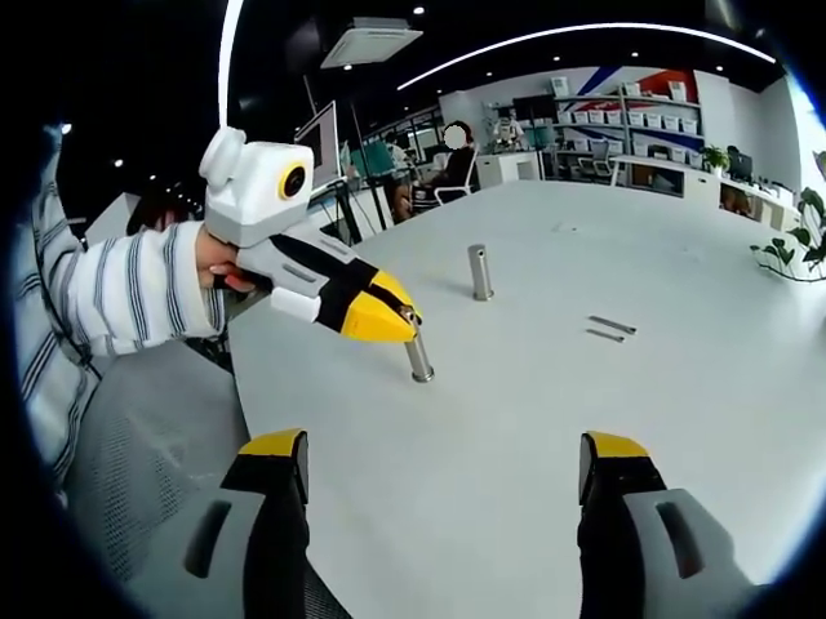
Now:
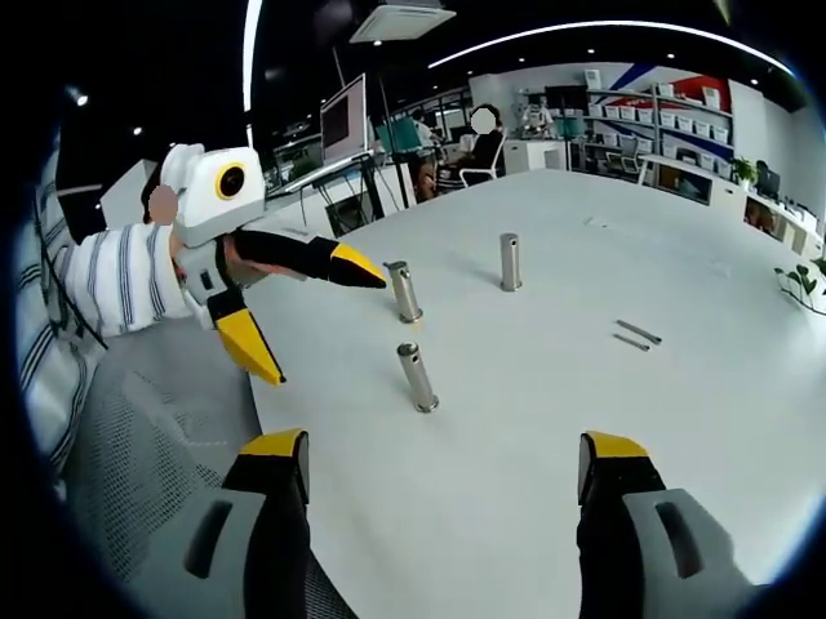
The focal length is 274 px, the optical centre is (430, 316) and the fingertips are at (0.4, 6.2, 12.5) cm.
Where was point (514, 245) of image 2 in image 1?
[482, 256]
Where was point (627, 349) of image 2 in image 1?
[601, 342]
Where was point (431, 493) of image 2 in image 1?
[425, 495]
